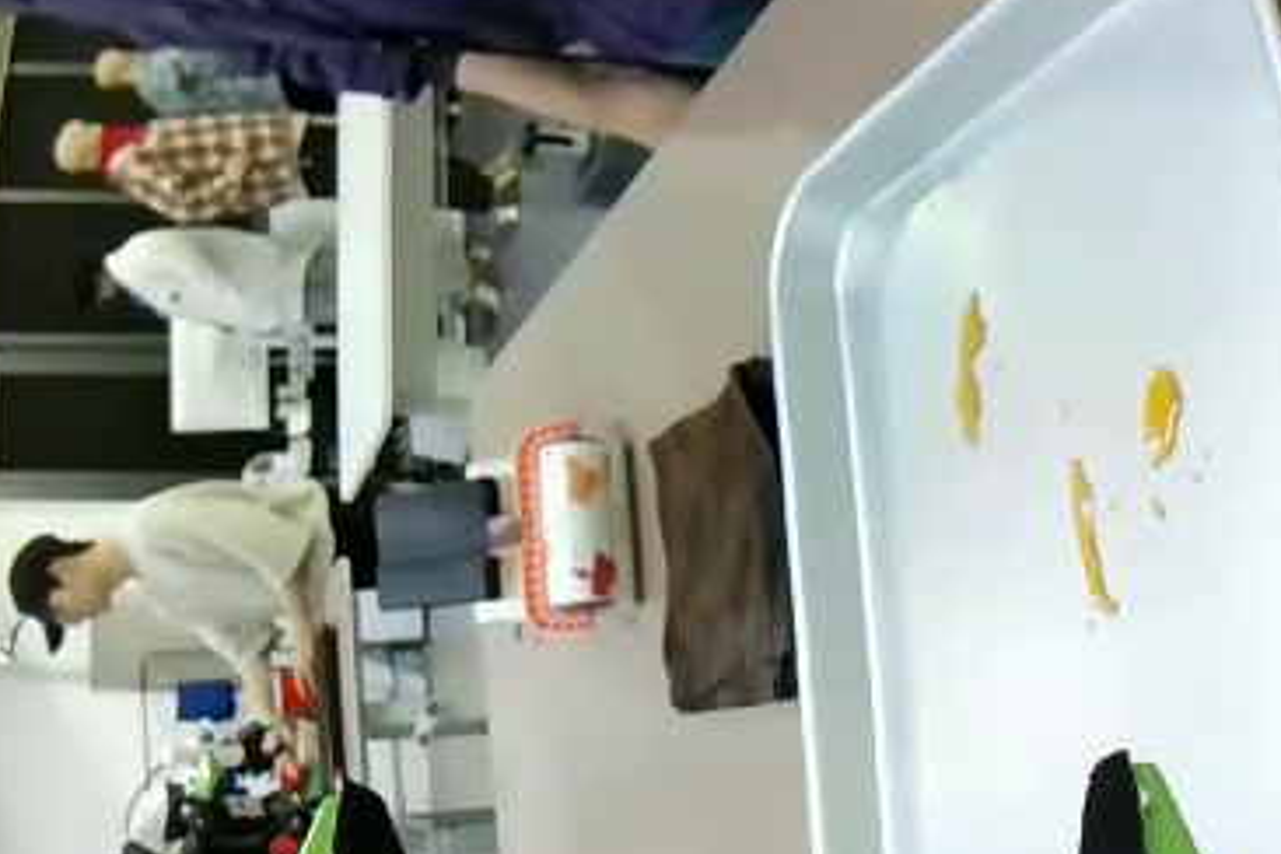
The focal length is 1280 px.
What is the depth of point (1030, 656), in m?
0.424
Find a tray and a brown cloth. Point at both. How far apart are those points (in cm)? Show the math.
Tray: at (1097, 169), depth ≈ 39.5 cm
Brown cloth: at (733, 645), depth ≈ 63.4 cm
Offset across the image ≈ 22.2 cm
Depth offset = 63.4 − 39.5 = 23.9 cm
Distance = √(offset across the image² + depth offset²) = √(22.2² + 23.9²) = 32.6 cm
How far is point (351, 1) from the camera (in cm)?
70.1
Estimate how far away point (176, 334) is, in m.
4.929
